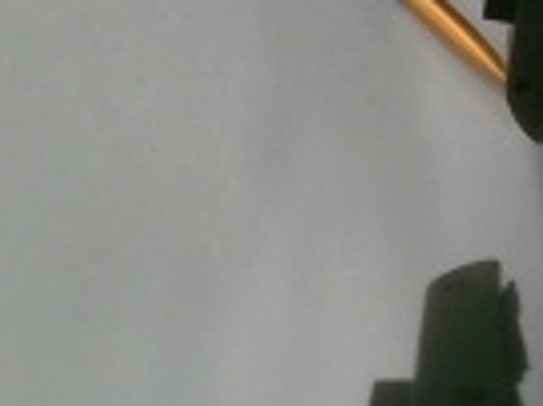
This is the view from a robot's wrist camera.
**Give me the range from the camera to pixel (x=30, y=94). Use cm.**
21.8

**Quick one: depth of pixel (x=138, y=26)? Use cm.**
22.0

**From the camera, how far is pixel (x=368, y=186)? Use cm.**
20.2

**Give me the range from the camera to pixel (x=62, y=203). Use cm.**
20.9

